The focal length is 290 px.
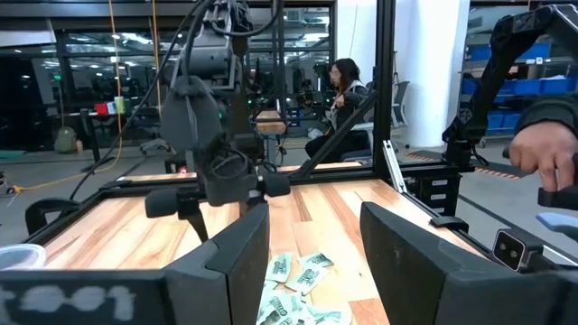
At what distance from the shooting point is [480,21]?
14.298ft

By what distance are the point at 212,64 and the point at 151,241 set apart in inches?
13.82

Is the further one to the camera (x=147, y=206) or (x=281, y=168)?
(x=281, y=168)

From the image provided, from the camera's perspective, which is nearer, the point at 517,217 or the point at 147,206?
the point at 147,206

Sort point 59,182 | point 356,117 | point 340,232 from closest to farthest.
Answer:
point 340,232, point 356,117, point 59,182

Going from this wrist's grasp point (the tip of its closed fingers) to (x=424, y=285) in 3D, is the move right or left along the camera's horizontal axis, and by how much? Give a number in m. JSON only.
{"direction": "right", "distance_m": 0.020}

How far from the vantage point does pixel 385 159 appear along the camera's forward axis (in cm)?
83.1

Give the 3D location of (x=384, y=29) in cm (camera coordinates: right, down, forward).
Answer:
(23.7, -34.8, 74.0)

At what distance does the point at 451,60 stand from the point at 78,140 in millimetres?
5578

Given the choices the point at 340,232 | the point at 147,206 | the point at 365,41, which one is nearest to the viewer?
the point at 147,206

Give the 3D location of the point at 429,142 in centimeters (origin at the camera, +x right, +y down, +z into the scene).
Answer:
(209.4, -35.9, 440.7)

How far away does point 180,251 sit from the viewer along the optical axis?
1.618 ft

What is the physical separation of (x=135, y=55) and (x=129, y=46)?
0.453 feet

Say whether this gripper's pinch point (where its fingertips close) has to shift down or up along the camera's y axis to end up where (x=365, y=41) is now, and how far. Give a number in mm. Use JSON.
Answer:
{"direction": "up", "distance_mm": 1740}

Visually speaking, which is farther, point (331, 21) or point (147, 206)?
point (331, 21)

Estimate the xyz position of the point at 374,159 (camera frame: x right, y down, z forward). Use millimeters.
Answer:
(240, -19, 842)

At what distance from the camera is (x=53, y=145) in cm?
432.1

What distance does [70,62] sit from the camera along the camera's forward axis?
4047 millimetres

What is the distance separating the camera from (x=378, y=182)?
80.3 cm

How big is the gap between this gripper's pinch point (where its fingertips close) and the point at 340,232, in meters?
0.445

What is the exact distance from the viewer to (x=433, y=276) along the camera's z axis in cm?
6.1

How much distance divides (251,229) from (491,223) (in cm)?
284.6

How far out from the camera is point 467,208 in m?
2.645

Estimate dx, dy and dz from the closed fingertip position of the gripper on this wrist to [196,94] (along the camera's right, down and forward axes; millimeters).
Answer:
(-110, -95, 200)

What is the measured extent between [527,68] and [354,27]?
2843 mm

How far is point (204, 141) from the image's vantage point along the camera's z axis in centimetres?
31.1

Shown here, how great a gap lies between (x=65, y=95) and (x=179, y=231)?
15.808 ft
